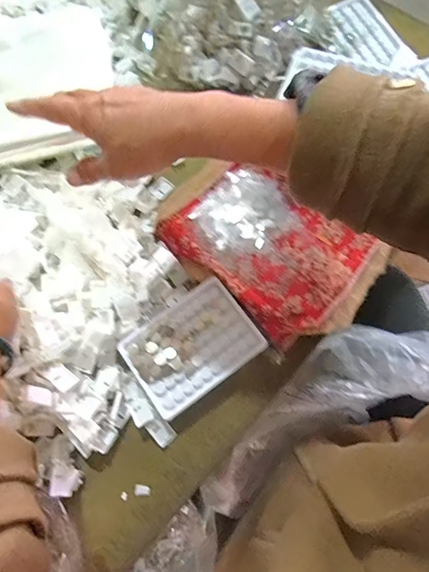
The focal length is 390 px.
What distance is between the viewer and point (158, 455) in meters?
0.40

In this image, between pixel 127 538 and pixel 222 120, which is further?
pixel 127 538

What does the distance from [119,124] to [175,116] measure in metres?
0.04

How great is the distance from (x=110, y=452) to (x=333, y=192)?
329 millimetres

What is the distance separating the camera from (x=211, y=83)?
0.49 meters

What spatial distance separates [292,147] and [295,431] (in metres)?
0.37

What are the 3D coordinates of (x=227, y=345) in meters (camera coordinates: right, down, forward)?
(0.014, 0.062, 0.408)

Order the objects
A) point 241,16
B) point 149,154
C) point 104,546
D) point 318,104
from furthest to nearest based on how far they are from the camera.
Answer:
point 241,16, point 104,546, point 149,154, point 318,104

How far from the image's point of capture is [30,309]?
1.274 ft

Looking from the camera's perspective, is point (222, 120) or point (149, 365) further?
point (149, 365)

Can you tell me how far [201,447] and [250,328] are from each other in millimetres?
131

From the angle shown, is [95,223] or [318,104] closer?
[318,104]

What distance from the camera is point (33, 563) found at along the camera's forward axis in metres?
0.22

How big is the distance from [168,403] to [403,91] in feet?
1.07

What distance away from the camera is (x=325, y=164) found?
247 mm

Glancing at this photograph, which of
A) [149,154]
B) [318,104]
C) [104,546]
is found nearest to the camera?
[318,104]

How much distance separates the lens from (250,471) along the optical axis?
48.3 cm

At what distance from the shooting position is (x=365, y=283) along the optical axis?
43.1 cm

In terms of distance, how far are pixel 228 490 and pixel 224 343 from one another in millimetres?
202

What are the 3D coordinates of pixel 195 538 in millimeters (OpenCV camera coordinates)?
(-38, 508, 783)

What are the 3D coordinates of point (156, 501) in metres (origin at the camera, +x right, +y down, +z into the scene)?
(-0.057, 0.215, 0.388)

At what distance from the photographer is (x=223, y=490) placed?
47.8 centimetres

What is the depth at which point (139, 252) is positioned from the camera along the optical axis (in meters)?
0.43
